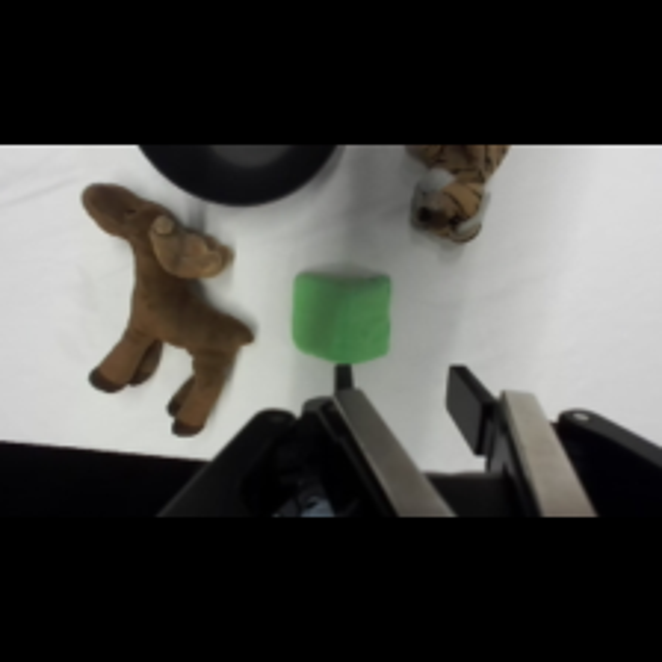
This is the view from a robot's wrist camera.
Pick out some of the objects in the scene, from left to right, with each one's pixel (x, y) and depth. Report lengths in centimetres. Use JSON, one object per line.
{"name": "brown moose plush toy", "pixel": [166, 308], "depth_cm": 31.6}
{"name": "black bowl", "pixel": [234, 175], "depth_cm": 32.0}
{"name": "green block", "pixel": [335, 320], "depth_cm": 33.5}
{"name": "brown tiger plush toy", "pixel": [450, 211], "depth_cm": 30.3}

